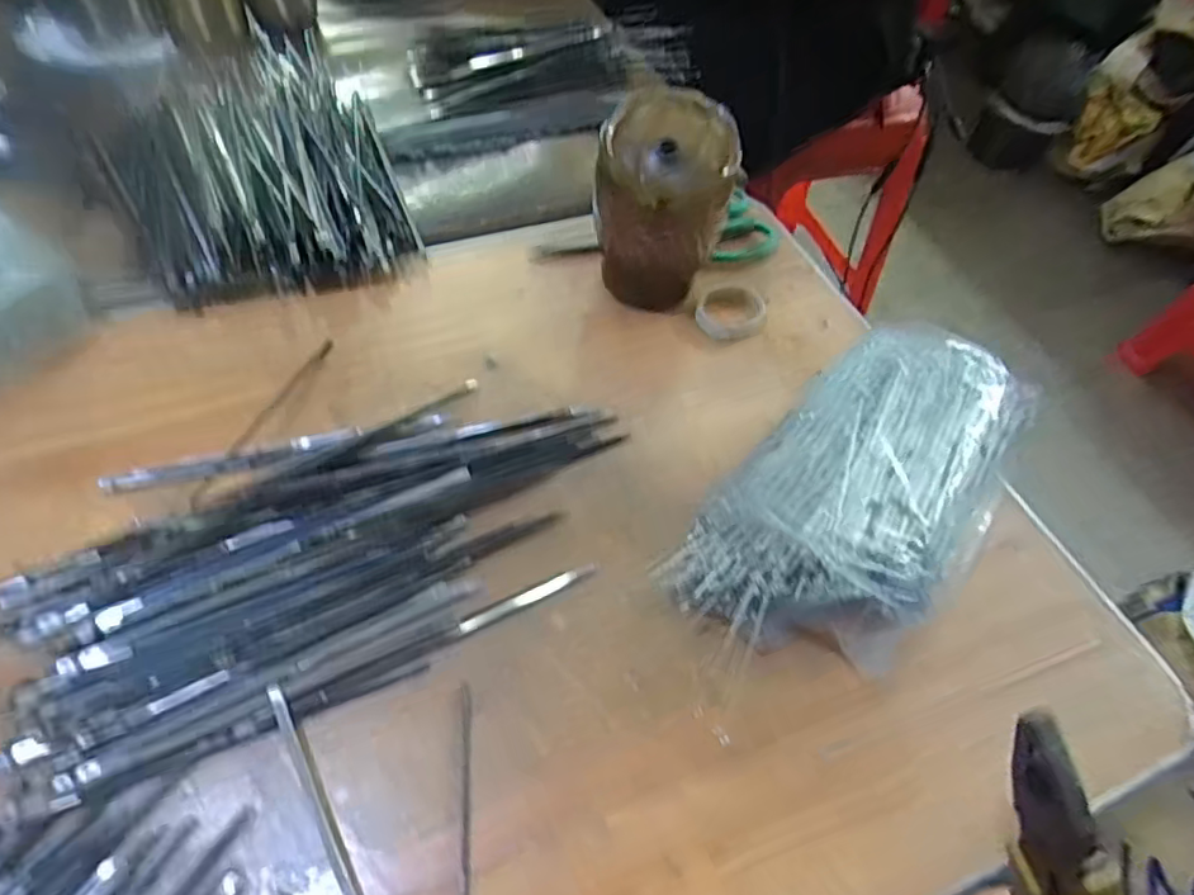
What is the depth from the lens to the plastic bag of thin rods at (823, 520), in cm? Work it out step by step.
Edges: (987, 351), (747, 644)
Actual span parallel to the image plane: about 20.5 cm
Span in the image = sqrt((987 - 747)^2 + (644 - 351)^2) = 379 px
Focal length: about 730 px
Distance = focal length * actual span / span in the image = 730 * 20.5 / 379 = 39.5 cm
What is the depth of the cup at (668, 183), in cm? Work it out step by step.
Edges: (659, 82), (659, 312)
Actual span parallel to the image plane: about 15.0 cm
Span in the image = 312 - 82 = 230 px
Distance = focal length * actual span / span in the image = 730 * 15.0 / 230 = 47.6 cm
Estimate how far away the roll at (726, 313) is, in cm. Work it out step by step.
Edges: (694, 313), (767, 313)
Actual span parallel to the image plane: about 5.0 cm
Span in the image = 767 - 694 = 73 px
Distance = focal length * actual span / span in the image = 730 * 5.0 / 73 = 50.0 cm
